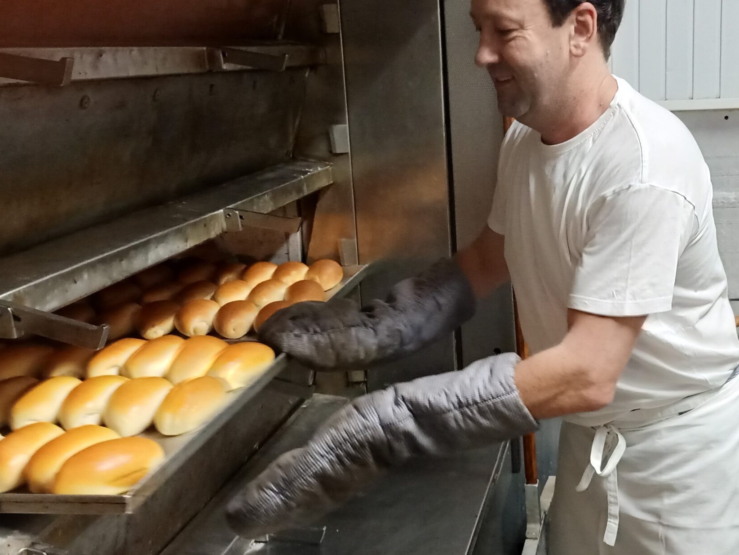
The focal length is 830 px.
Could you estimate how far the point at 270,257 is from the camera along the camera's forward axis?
6.64ft

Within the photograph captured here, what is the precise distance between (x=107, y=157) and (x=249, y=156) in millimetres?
519

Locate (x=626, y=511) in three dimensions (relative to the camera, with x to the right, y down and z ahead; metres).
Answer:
(0.49, 0.44, 1.55)

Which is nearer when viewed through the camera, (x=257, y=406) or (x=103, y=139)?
(x=103, y=139)

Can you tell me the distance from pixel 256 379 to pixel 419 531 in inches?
19.3

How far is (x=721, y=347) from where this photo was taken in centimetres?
148

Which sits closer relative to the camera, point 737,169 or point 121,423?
point 121,423

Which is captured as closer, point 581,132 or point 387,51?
point 581,132

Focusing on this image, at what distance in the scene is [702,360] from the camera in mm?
1456

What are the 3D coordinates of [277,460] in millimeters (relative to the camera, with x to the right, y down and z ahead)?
(-138, 276, 1253)

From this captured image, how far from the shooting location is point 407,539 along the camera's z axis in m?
1.54

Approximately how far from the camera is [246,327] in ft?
5.03

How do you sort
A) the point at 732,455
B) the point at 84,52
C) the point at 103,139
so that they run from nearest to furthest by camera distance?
the point at 84,52 < the point at 103,139 < the point at 732,455

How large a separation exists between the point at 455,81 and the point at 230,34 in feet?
1.67

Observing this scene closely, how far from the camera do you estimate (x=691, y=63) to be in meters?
2.32

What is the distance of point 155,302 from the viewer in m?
1.60

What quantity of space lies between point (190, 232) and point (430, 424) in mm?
488

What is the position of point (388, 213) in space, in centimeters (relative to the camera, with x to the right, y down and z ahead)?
(5, -15, 196)

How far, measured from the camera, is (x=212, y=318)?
154cm

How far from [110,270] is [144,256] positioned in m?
0.08

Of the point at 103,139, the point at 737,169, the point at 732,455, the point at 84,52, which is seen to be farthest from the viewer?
the point at 737,169

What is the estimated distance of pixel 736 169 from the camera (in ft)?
7.82

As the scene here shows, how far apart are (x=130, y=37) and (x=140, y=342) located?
503 millimetres
